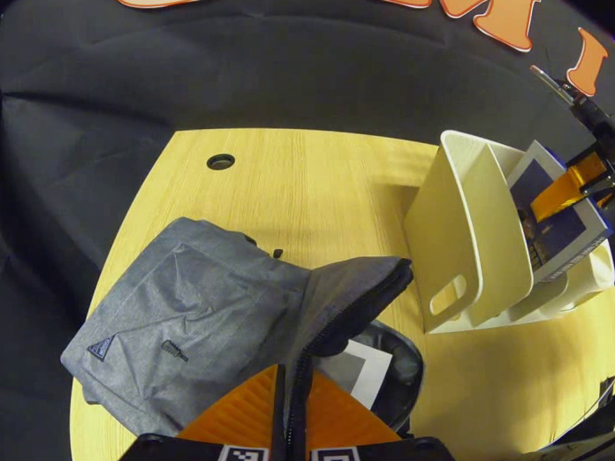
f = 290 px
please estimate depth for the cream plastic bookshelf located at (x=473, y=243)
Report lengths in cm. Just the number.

26.0

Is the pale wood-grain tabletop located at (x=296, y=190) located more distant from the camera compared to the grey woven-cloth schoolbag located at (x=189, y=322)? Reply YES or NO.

YES.

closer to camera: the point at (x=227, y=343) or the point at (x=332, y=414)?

point at (x=332, y=414)

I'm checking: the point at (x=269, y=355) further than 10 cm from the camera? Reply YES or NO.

YES.

